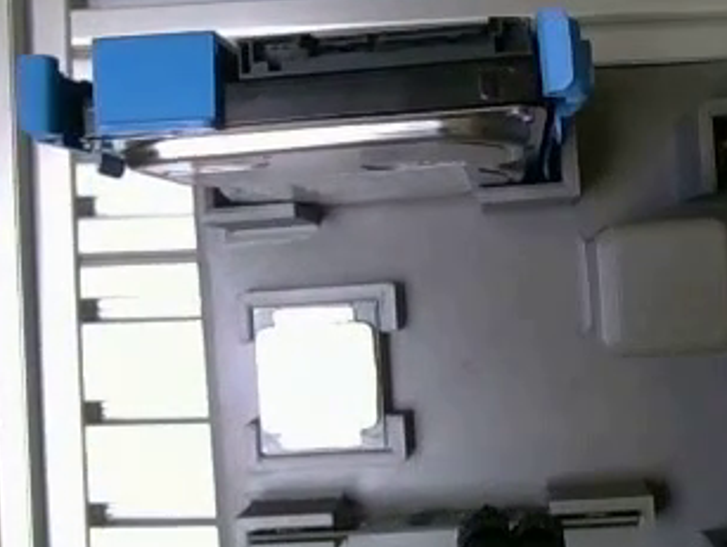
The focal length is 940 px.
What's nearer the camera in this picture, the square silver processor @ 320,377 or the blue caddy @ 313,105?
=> blue caddy
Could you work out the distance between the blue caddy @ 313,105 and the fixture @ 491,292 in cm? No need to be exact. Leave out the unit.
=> 15
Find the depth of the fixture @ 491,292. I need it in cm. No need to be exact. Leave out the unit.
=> 33
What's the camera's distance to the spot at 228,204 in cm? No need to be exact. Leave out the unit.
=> 32
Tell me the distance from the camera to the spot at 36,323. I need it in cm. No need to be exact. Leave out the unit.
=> 38
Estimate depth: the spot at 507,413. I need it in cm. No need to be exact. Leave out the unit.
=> 33
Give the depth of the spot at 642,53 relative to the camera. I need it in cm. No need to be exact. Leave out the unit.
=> 33
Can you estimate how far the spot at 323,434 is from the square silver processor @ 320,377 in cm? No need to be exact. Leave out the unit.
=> 2
